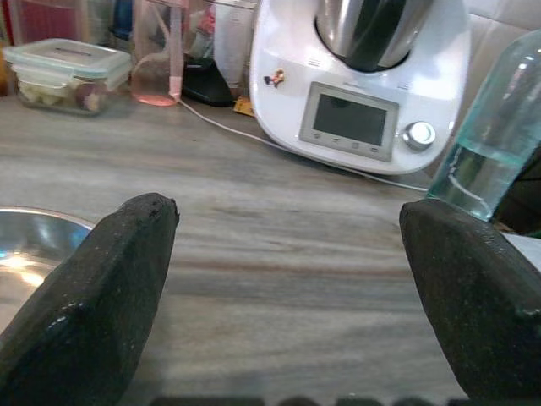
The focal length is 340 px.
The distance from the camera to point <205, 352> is 19 cm.
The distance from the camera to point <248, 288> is 24 cm.
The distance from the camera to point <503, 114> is 33 cm.
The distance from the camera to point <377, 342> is 23 cm.
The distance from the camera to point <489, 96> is 34 cm.
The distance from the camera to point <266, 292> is 24 cm.
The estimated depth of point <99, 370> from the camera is 6 cm.
